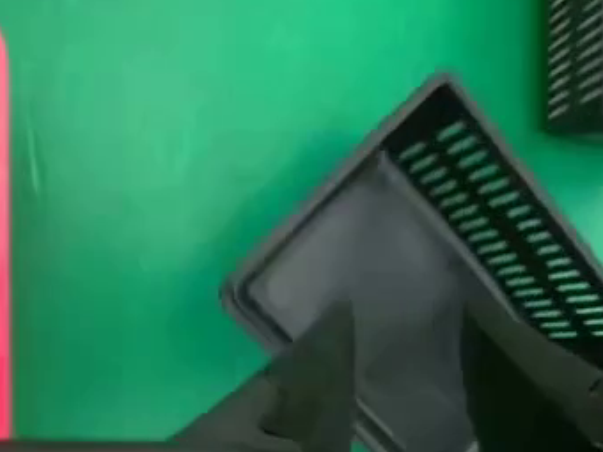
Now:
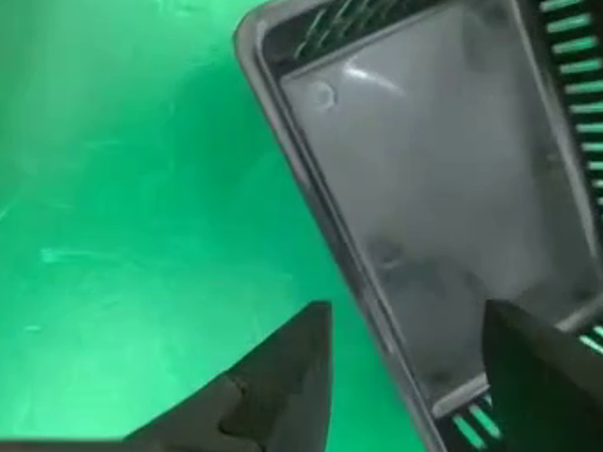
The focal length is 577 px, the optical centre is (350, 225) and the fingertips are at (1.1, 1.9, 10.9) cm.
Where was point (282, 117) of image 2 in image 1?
[256, 325]
